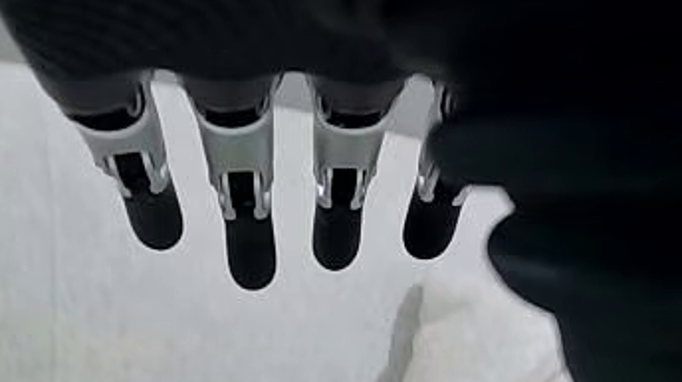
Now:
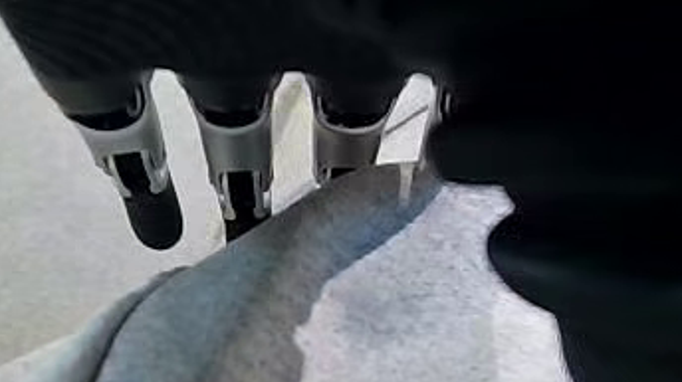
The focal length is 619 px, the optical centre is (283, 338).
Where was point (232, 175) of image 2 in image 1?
on the gripper
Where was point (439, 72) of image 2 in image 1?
on the gripper
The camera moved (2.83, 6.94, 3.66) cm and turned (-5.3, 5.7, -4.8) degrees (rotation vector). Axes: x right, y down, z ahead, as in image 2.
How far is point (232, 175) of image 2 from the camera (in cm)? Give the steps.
In image 1: it moves with the camera, so can't triangulate
Depth ≈ 14.7 cm
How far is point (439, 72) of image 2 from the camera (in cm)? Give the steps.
In image 1: it moves with the camera, so can't triangulate
Depth ≈ 5.8 cm
